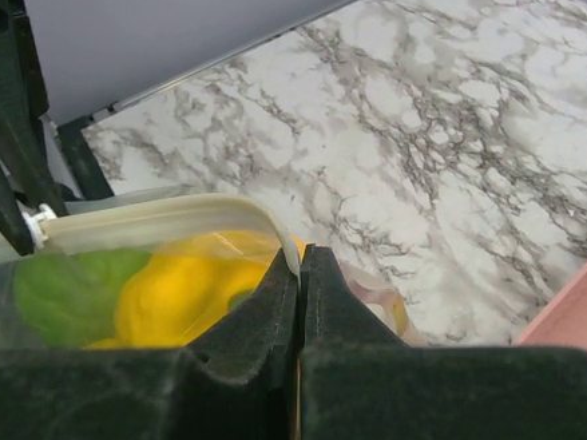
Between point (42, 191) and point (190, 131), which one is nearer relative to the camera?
point (42, 191)

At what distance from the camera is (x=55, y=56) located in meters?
0.682

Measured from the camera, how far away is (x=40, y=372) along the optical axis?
34mm

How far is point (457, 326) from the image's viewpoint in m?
0.489

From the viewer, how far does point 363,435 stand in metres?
0.030

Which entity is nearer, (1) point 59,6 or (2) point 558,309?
(2) point 558,309

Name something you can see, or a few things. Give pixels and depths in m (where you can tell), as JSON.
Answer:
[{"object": "zipper", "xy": [142, 220], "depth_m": 0.168}, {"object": "yellow fruit", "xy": [182, 288]}]

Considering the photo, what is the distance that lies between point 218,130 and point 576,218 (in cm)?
43.3

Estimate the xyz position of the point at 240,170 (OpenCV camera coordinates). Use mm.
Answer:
(-63, -59, 630)

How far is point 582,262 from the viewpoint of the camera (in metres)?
0.506

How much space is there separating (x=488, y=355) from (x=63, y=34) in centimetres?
74.2

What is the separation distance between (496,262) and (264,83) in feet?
1.267

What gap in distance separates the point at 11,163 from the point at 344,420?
0.645 feet

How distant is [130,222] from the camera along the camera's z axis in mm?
171

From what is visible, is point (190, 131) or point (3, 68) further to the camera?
point (190, 131)

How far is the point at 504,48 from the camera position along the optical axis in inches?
27.32

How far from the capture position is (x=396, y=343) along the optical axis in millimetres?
79

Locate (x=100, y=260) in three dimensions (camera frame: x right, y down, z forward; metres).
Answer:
(-0.066, 0.014, 0.187)
